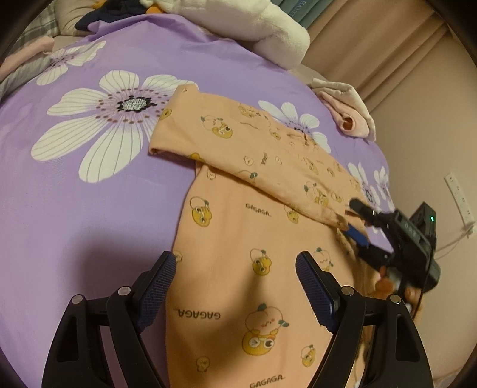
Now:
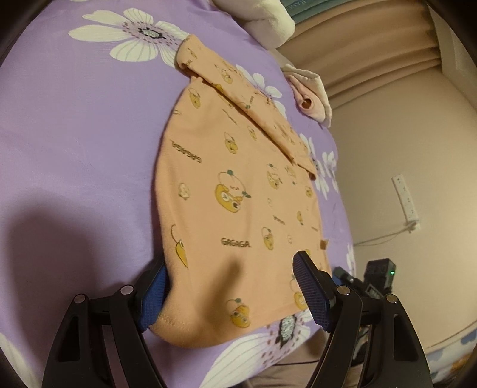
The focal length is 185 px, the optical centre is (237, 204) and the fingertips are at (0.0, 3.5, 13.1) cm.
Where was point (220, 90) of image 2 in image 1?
[235, 175]
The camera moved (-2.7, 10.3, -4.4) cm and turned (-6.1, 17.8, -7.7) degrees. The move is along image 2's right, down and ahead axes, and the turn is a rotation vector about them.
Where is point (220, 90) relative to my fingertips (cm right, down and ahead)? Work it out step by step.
In image 1: (235, 175)
Lens distortion: too large to triangulate
Depth by eye ≈ 23.1 cm
Right of the camera ≈ -2.6 cm
Down from the camera ≈ -16.7 cm
From the fingertips = (right, down, depth) - fingertips = (-2.6, -16.7, 23.1) - (0.0, 3.5, 13.1) = (-2.6, -20.2, 10.0) cm
Between the fingers? no
